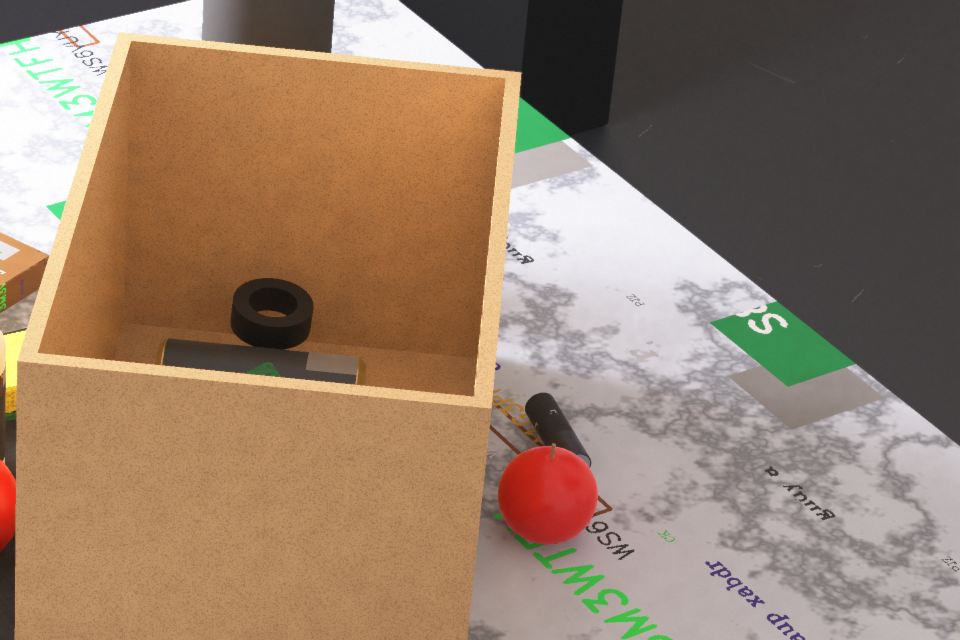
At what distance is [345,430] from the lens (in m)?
1.799

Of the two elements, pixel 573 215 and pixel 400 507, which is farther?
pixel 573 215

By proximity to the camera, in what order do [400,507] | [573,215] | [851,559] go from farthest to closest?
[573,215] > [851,559] > [400,507]

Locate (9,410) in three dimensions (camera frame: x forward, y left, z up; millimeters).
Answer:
(2108, 303, -58)

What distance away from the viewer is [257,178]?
2.146 metres

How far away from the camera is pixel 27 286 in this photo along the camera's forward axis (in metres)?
2.231

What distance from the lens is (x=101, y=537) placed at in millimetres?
1848

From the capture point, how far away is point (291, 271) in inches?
85.99

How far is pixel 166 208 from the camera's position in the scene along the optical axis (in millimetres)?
2162

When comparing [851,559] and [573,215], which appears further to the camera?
[573,215]

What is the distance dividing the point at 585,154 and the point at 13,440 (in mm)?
563

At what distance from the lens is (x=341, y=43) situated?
2.574 metres

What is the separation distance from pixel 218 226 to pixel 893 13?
2.106 meters

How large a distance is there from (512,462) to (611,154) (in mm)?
1761

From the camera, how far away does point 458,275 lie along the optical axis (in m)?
2.179

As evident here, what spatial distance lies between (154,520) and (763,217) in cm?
192.7

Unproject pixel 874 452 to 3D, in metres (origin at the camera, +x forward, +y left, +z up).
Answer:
(2.167, -0.261, -0.088)

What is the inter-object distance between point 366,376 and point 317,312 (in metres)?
0.057

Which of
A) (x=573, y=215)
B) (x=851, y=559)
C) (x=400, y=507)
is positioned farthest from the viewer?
(x=573, y=215)

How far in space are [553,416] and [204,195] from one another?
272 millimetres

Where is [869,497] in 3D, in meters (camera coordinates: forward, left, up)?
(2.124, -0.253, -0.115)

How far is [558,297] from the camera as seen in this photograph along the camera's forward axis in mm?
2293
